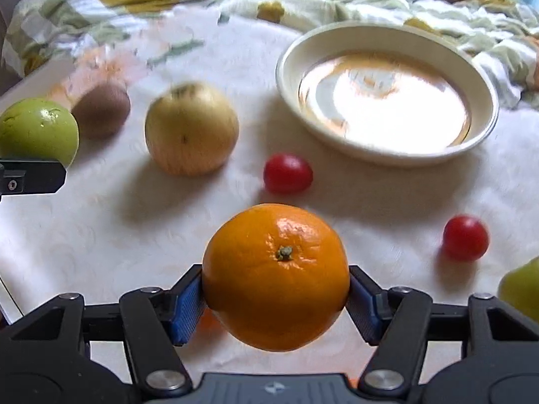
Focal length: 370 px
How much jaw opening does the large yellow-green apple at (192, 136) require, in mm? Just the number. 69
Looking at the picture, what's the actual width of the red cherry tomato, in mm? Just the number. 34
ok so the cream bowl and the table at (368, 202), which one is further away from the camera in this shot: cream bowl
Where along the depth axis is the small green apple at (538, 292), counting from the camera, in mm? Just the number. 159
